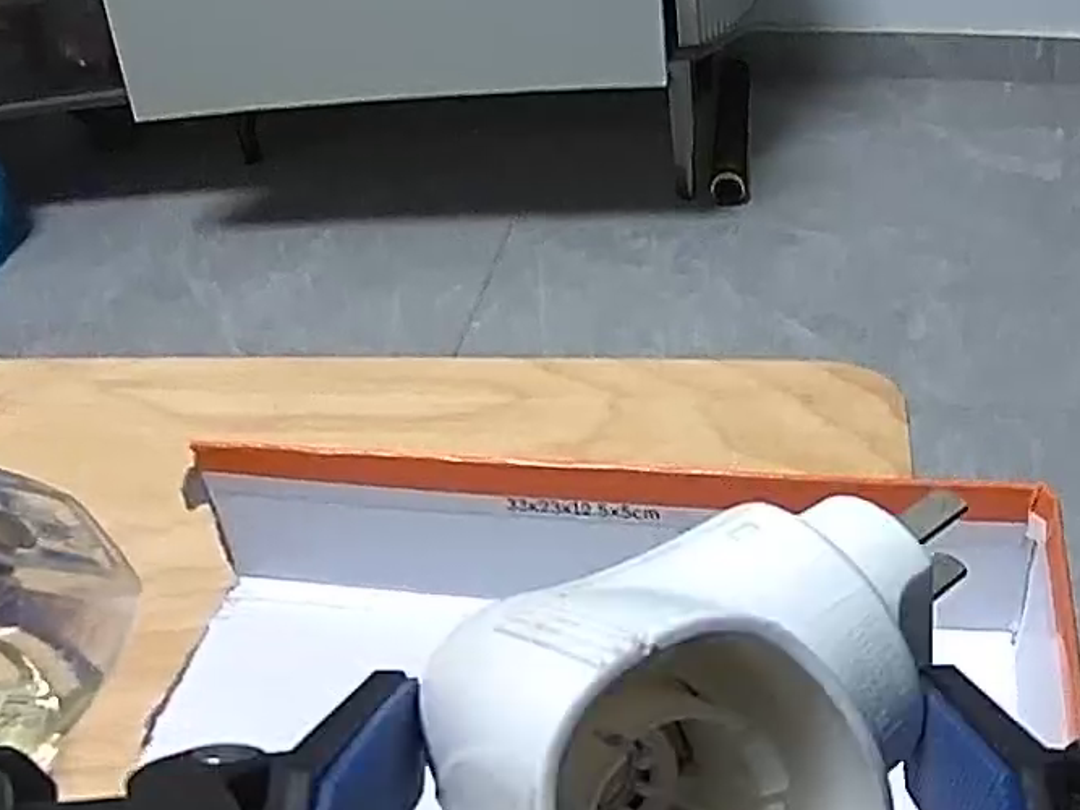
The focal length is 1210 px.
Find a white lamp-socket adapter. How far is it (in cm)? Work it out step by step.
Pixel: (700, 762)
Opposite edges: (419, 696), (892, 791)
Size in the image = √((892 − 419)² + (791 − 696)²) = 482 px
Actual size ≈ 4.8 cm
Depth = focal length × actual size ÷ size in the image = 1210 × 4.8 ÷ 482 = 12.0 cm
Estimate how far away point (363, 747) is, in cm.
10.4
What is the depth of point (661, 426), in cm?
40.4
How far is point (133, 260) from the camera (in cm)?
141.2
